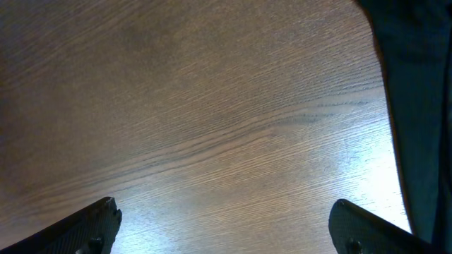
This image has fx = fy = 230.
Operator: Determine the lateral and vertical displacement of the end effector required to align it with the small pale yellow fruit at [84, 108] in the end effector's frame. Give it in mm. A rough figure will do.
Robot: I don't see any small pale yellow fruit in this image.
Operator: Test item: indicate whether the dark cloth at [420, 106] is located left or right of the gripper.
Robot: Right, that's it.
